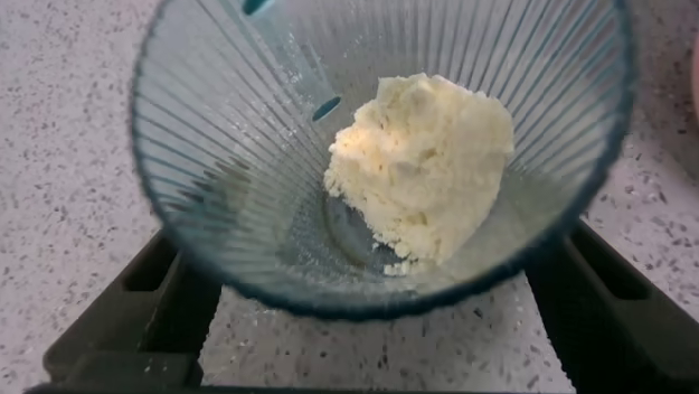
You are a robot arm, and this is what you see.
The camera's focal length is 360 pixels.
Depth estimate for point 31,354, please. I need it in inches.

6.9 in

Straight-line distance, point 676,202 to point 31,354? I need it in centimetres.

29.8 cm

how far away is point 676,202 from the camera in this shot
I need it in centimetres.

14.3 cm

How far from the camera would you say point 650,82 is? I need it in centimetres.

15.6 cm

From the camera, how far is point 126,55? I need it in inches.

8.4 in

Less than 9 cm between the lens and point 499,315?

no

